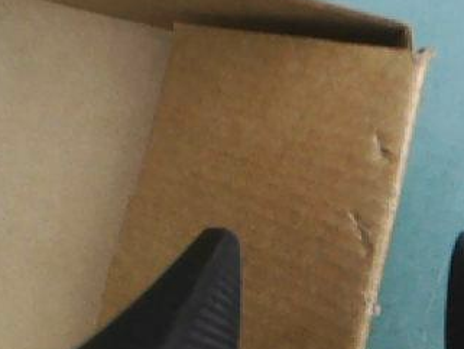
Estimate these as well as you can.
The gripper's remaining advance to be level with the box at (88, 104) is 141mm.
The off-center distance of the box from the gripper centerline is 93mm to the left.
